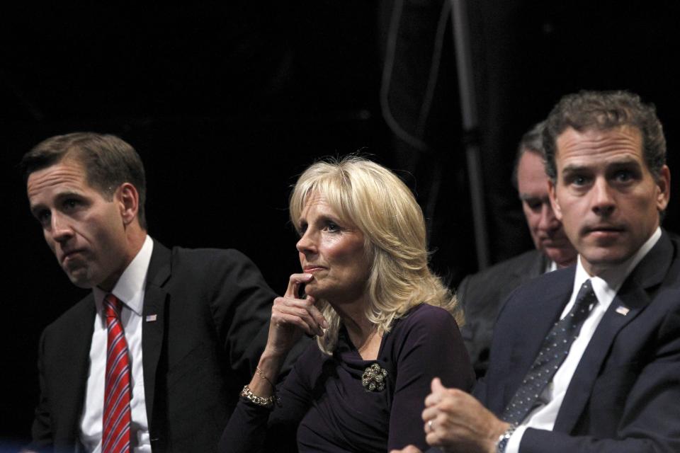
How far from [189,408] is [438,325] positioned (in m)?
1.37

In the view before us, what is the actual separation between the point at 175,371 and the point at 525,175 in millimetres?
1745

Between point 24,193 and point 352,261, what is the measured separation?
2801 mm

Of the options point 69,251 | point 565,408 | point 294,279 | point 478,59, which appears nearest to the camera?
point 565,408

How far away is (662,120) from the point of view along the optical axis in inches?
310

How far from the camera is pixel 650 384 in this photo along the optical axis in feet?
14.8

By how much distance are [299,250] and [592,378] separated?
1.23 meters

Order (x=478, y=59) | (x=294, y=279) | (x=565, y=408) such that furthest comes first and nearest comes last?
(x=478, y=59) > (x=294, y=279) > (x=565, y=408)

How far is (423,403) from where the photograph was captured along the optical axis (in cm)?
513

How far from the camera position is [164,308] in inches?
260

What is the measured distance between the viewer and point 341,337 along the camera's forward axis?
5793 mm

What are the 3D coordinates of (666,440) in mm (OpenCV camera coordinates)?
(704, 461, 4336)

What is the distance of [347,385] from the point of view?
18.2ft

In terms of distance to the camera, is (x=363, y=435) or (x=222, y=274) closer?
(x=363, y=435)

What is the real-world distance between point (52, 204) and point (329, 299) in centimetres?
146

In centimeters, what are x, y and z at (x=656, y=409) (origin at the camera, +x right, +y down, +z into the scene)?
(70, 40, 445)

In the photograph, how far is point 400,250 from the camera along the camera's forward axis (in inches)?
223

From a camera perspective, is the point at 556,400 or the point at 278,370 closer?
the point at 556,400

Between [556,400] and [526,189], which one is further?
[526,189]

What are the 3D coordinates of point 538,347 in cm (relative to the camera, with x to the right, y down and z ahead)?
(51, 31, 521)

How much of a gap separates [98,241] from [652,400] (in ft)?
9.00

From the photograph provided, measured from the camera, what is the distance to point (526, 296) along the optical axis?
18.4 feet

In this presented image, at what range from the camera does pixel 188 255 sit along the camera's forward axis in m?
6.88
